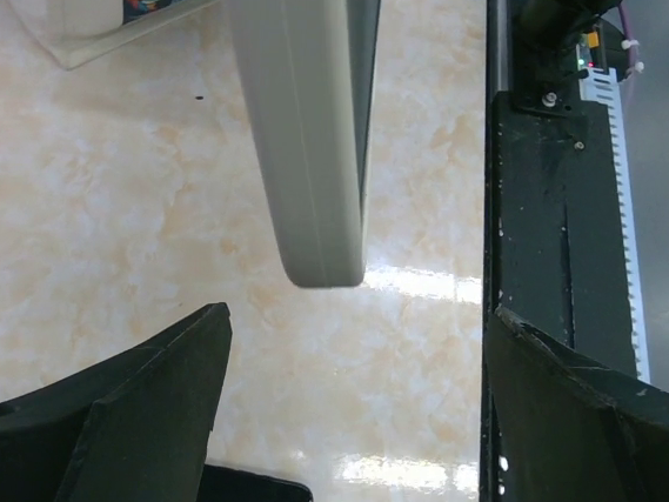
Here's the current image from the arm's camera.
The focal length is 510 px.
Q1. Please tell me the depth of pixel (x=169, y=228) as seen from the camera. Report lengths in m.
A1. 0.401 metres

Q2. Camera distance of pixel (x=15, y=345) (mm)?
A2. 357 millimetres

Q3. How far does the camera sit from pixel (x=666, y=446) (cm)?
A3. 5.9 centimetres

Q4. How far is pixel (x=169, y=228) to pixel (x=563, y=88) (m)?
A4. 0.389 metres

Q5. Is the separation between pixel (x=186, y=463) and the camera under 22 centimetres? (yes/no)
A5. yes

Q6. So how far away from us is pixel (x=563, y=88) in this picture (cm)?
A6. 48.8 centimetres

